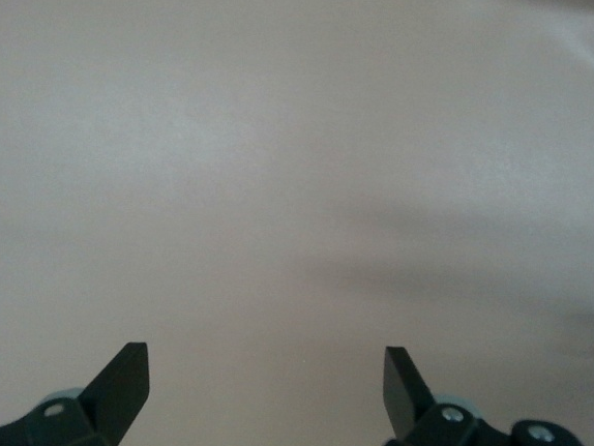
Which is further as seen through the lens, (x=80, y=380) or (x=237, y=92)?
(x=80, y=380)

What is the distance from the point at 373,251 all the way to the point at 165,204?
319 mm

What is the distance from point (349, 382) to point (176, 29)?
587 millimetres

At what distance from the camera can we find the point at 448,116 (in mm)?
585

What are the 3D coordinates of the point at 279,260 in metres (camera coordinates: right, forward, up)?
(-0.026, 0.605, -0.056)

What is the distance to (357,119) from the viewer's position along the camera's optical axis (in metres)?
0.585

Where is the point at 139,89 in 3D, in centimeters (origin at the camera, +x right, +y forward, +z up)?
(-23.1, 57.7, 19.5)

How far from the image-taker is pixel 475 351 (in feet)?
2.038

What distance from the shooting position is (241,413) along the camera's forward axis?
62.8cm

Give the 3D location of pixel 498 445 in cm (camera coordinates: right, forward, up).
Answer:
(5.1, 10.2, -5.6)

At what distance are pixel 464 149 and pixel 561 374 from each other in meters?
0.382

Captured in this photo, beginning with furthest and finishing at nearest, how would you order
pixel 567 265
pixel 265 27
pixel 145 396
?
1. pixel 567 265
2. pixel 265 27
3. pixel 145 396

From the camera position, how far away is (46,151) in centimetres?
58.5

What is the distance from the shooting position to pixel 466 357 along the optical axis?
0.622 m

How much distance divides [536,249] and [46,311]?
0.754 metres

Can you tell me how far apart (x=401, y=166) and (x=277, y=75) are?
224 millimetres

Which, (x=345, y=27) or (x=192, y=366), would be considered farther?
(x=192, y=366)

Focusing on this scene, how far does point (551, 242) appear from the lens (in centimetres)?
60.5

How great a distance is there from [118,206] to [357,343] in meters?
0.417

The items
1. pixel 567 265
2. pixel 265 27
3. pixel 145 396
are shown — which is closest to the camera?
pixel 145 396

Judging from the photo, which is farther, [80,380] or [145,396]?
[80,380]

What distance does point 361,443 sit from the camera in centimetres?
63.4

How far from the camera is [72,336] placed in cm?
61.4
